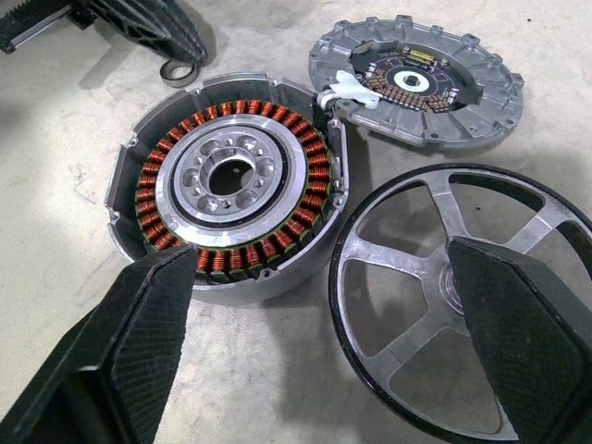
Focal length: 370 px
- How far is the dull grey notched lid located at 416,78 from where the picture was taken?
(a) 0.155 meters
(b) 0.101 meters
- a
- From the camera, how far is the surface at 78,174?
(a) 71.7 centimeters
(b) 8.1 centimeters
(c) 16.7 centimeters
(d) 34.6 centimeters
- c
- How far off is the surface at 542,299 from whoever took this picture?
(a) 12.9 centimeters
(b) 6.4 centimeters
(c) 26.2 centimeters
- b
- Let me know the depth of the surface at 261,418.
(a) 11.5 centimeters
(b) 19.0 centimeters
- a
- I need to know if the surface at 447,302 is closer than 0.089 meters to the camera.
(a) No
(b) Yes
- a
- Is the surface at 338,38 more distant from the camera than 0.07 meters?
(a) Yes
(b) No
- a
